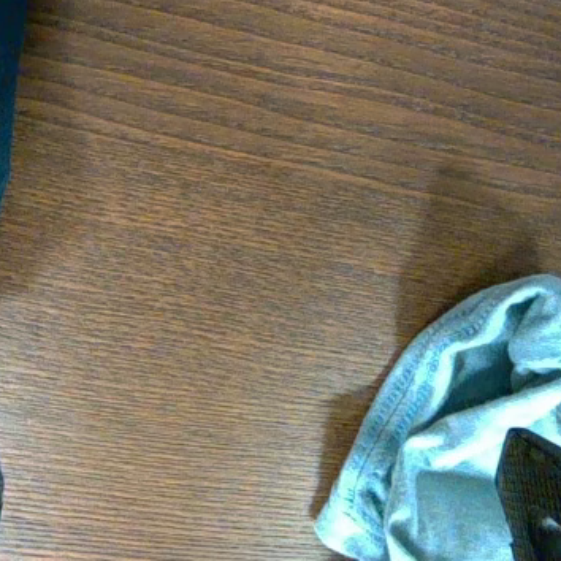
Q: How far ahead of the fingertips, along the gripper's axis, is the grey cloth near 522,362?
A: roughly 53 mm
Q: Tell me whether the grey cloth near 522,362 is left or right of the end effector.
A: right
